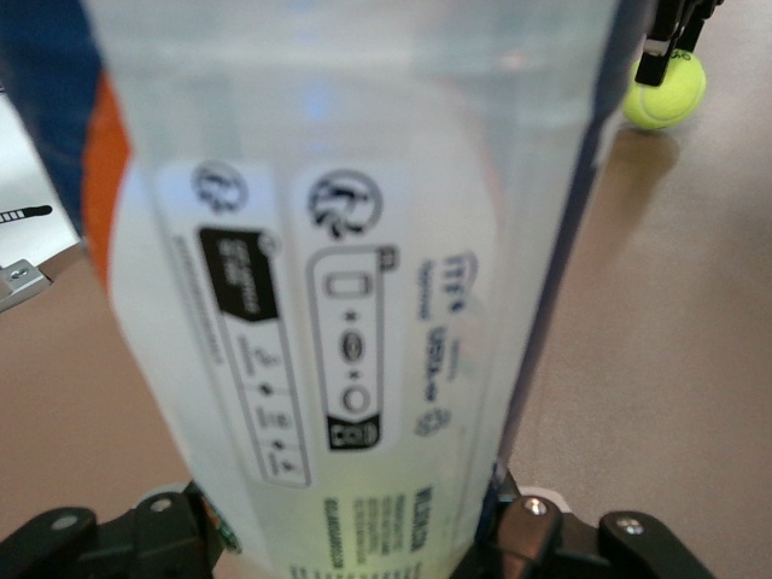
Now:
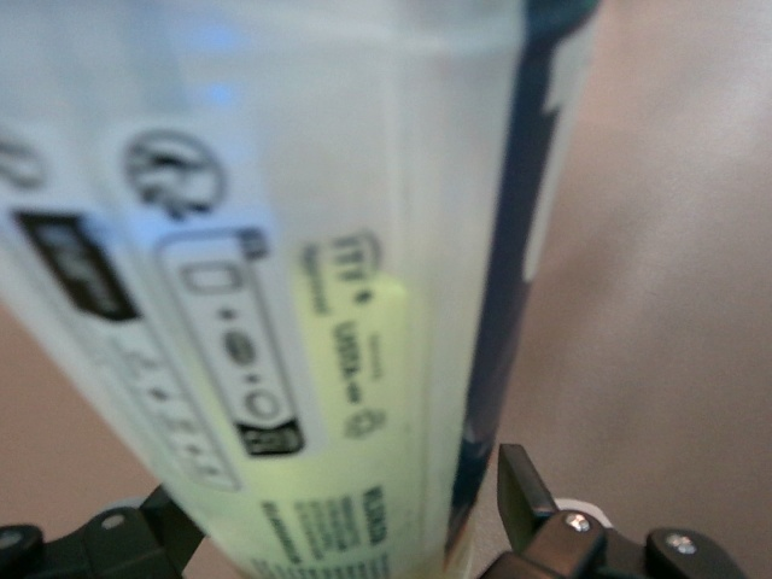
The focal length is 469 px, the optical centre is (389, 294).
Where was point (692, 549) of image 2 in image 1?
on the gripper
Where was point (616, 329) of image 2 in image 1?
[597, 348]
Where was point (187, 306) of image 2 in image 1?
moved
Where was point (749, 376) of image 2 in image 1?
[729, 389]
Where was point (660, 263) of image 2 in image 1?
[639, 277]
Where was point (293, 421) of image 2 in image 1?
moved
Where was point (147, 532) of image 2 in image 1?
on the gripper
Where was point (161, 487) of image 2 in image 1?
on the gripper
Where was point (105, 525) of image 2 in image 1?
on the gripper
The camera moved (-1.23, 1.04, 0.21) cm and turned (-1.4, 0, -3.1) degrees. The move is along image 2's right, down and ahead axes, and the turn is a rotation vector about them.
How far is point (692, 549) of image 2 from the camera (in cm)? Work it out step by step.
Same point in image 1: it moves with the camera, so can't triangulate
Depth by eye: about 9.3 cm
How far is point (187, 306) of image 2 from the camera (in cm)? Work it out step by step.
Same point in image 1: it moved, so can't triangulate
Depth by eye: about 7.1 cm
